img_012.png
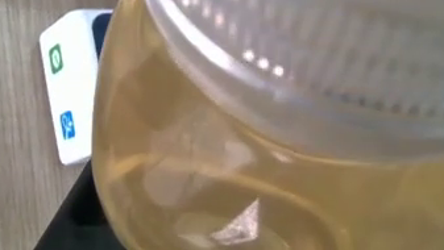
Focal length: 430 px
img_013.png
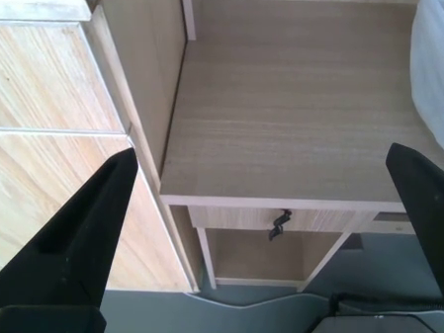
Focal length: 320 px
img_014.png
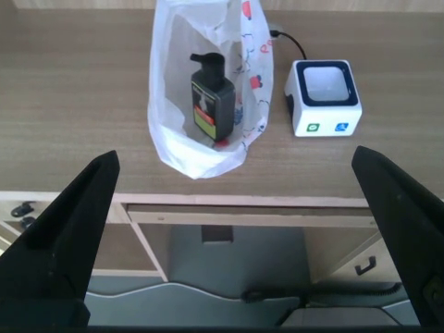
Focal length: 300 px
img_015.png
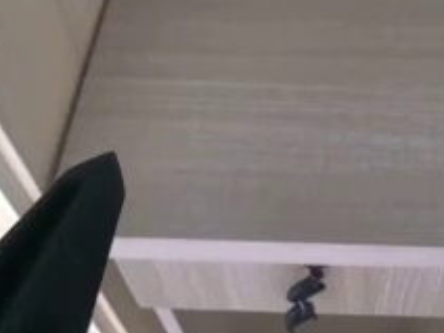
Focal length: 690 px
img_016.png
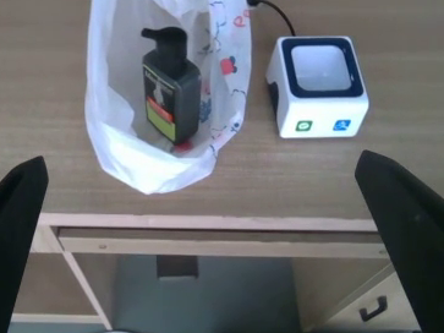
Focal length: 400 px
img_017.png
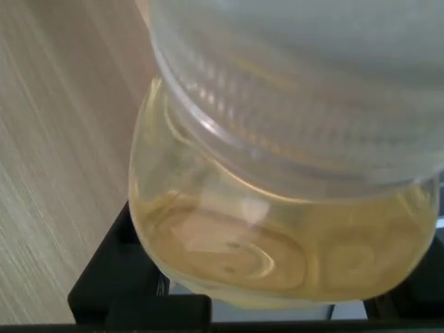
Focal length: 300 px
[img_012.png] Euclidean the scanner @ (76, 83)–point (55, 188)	7.7 centimetres.
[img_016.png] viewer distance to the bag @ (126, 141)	36.5 centimetres.
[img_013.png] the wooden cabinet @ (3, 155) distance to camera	40.0 centimetres.
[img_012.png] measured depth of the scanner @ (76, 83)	27.6 centimetres.
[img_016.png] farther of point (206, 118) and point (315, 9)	Point (315, 9).
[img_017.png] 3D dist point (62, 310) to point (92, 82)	32.7 centimetres.
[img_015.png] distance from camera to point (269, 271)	48.6 centimetres.
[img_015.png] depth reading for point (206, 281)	51.6 centimetres.
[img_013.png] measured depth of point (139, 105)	35.7 centimetres.
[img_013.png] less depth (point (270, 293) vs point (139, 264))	Point (139, 264).
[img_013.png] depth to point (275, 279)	96.3 centimetres.
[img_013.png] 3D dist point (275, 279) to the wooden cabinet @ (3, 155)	78.8 centimetres.
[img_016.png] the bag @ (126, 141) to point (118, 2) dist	25.9 centimetres.
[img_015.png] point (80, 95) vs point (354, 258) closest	Point (354, 258).
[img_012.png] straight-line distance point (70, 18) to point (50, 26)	5.0 centimetres.
